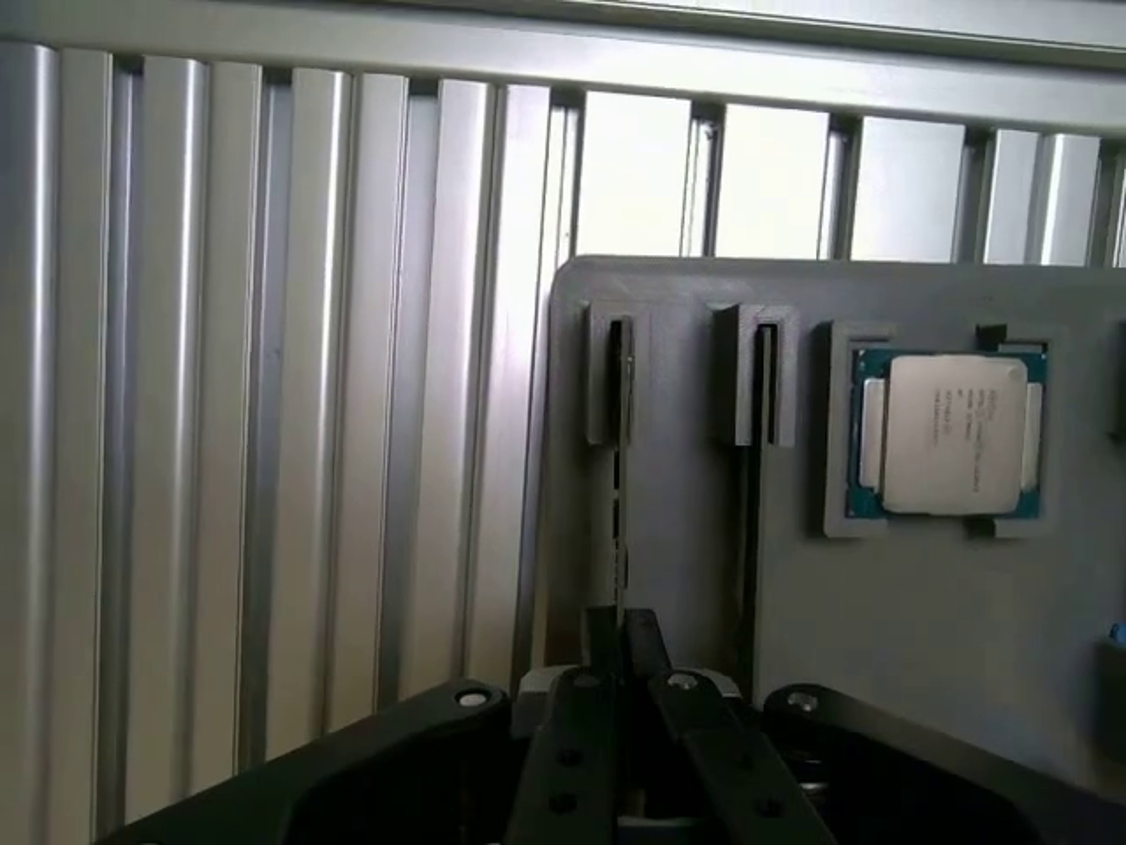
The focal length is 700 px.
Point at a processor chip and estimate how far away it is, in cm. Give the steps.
Location: (943, 423)
Endpoints: (854, 432), (1038, 437)
Span in pixels = √((1038 − 854)² + (437 − 432)²) = 184 px
Physical span ≈ 5.1 cm
Distance from the camera = focal length × physical span / span in pixels = 700 × 5.1 / 184 = 19.4 cm
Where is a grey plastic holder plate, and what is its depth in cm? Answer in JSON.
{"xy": [968, 632], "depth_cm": 19.7}
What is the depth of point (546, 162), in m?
0.20
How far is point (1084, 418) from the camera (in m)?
0.20
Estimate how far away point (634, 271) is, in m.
0.19
